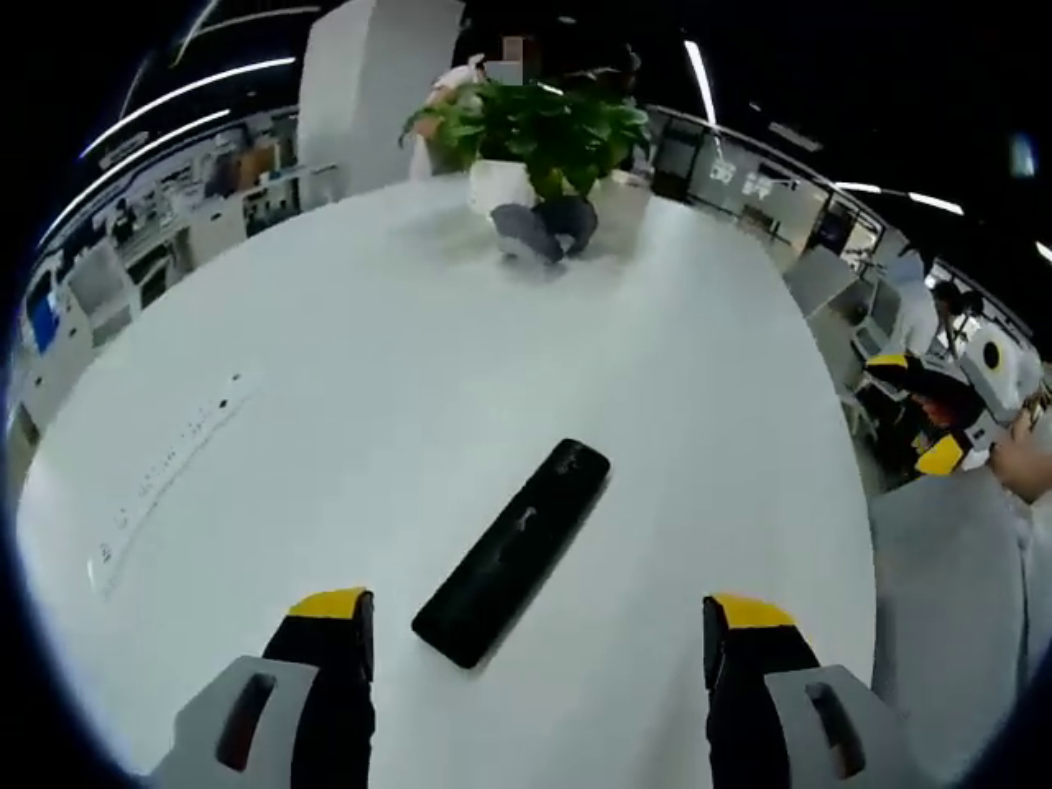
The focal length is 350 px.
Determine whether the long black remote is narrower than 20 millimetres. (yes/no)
no
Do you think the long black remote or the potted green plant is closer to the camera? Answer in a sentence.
From the camera's viewpoint, the closer of the long black remote and the potted green plant is the long black remote.
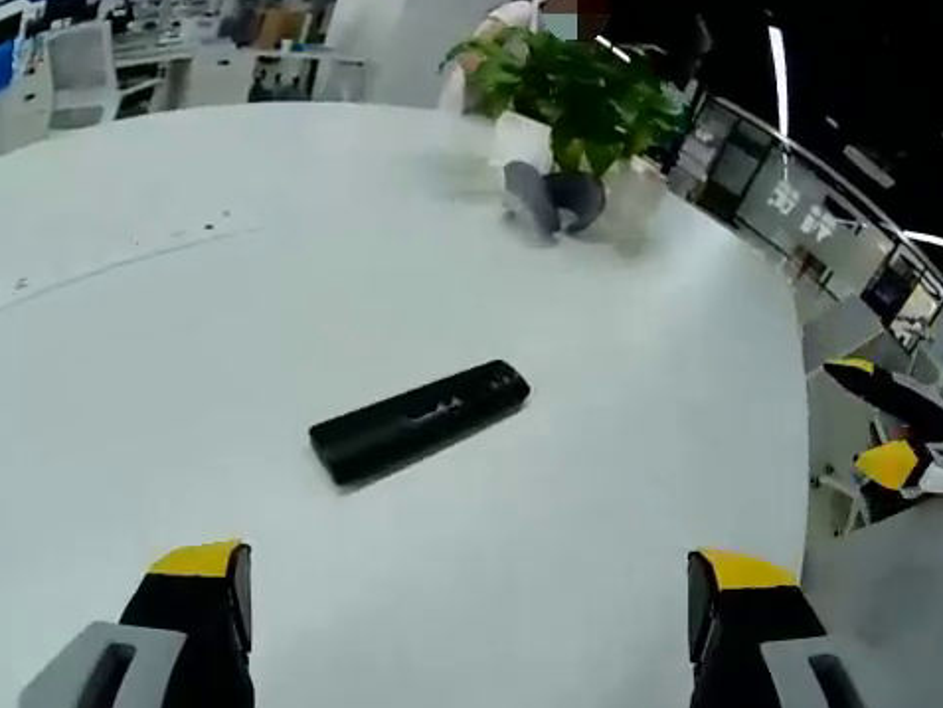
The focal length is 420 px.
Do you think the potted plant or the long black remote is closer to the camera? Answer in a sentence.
From the camera's viewpoint, the closer of the potted plant and the long black remote is the long black remote.
